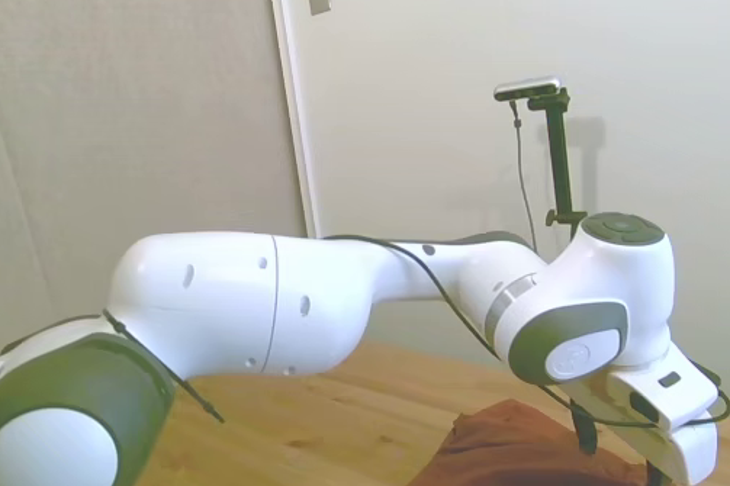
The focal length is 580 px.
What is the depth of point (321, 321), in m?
0.41
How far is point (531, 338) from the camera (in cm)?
48.6
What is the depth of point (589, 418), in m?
0.68
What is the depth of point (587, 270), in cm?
49.2
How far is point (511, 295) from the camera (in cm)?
51.6
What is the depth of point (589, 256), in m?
0.49
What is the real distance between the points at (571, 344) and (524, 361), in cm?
4.1
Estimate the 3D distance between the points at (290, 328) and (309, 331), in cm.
1.4
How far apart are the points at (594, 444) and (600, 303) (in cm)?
30.1
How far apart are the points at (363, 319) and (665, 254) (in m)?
0.27
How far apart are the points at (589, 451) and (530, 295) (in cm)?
32.0
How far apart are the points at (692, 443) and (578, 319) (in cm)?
17.2
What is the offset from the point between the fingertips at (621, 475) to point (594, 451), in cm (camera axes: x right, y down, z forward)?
-1.9, -1.7, 3.0
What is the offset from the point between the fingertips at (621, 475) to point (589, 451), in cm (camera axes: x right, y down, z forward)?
-2.6, -1.8, 2.6
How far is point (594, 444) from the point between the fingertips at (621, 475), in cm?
4.3
